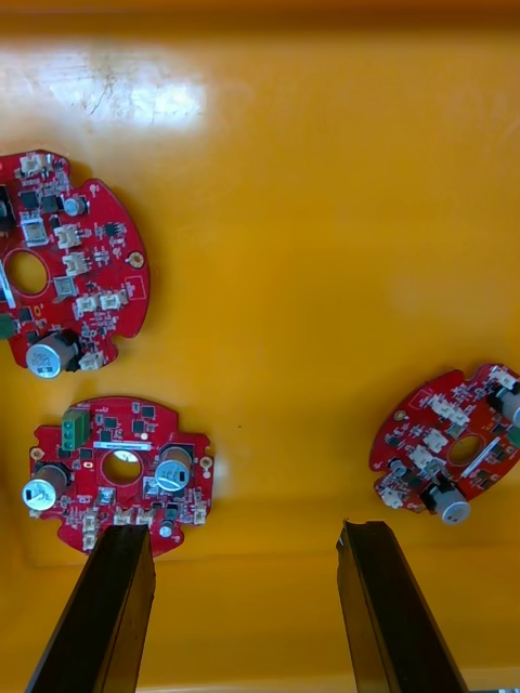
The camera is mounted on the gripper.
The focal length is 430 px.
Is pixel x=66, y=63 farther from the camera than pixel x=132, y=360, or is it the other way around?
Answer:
pixel x=132, y=360
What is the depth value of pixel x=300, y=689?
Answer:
7.8 in
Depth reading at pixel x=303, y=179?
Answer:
7.0 in
